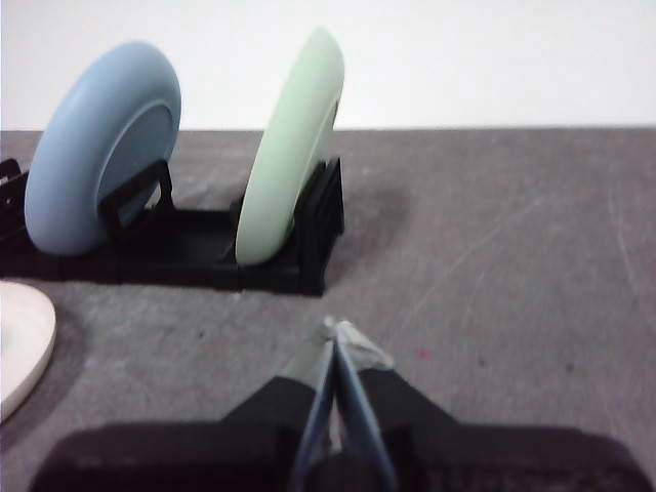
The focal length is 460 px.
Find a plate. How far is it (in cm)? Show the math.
Position in the image: (115, 123)
Endpoints: (32, 239), (167, 60)
Size in pixels = √((167 − 32)² + (239 − 60)²) = 224 px
Real size ≈ 18.0 cm
Distance = focal length × real size / size in pixels = 460 × 18.0 / 224 = 37.0 cm
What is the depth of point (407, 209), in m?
0.500
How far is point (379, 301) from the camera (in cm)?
36.3
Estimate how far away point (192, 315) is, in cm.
36.3
